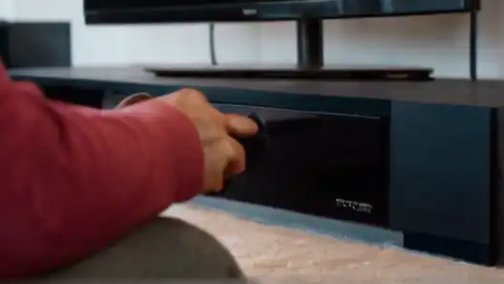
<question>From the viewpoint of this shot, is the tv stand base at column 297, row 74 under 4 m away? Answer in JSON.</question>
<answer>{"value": true}</answer>
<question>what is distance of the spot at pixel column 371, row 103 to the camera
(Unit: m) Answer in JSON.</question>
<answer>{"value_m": 1.96}</answer>
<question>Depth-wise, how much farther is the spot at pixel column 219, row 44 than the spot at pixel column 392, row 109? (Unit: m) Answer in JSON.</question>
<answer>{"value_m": 0.92}</answer>
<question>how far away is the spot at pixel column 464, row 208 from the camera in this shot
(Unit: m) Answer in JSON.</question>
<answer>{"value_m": 1.88}</answer>
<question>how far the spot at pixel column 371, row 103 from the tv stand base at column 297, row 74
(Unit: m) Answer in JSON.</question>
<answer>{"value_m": 0.36}</answer>
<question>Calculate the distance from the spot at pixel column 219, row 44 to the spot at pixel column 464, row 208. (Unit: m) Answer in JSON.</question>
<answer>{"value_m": 1.08}</answer>
